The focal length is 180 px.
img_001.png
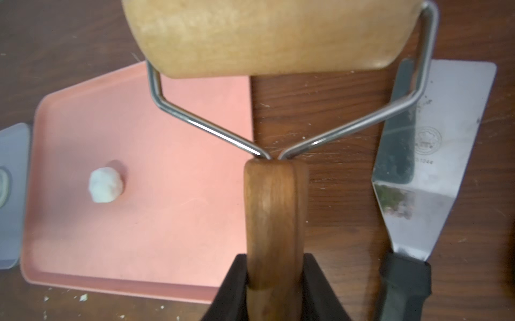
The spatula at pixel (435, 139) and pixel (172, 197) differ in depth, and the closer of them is the spatula at pixel (435, 139).
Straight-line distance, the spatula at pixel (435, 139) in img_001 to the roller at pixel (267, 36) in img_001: 0.168 meters.
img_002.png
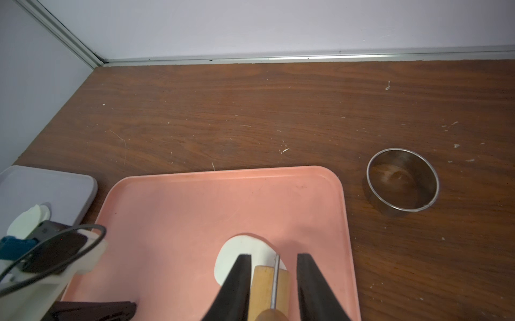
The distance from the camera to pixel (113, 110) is 0.457 meters.
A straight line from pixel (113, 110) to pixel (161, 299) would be 0.447 meters long.
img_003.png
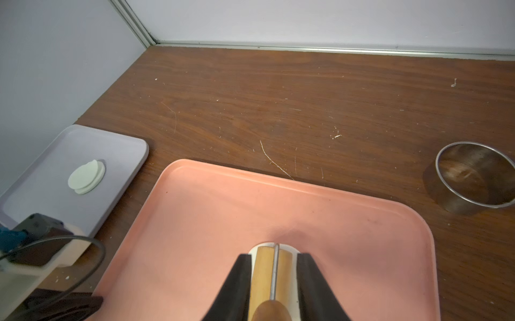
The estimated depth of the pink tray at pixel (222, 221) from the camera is 0.269 meters.
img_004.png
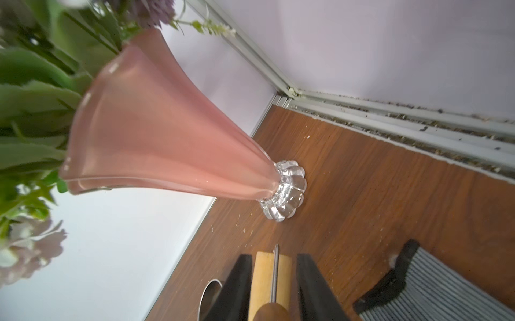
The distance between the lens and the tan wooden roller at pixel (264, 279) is 0.077 meters.
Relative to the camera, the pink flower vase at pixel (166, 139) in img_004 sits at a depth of 0.144 meters.
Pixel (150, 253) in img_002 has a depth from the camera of 0.263 meters.
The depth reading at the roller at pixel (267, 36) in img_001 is 0.061 meters.
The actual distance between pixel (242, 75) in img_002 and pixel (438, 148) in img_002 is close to 0.379 meters.
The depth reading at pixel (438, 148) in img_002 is 0.251 meters.
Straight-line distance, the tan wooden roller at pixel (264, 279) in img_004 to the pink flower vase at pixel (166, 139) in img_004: 0.121 meters.
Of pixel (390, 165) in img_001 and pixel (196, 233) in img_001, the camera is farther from pixel (196, 233) in img_001.
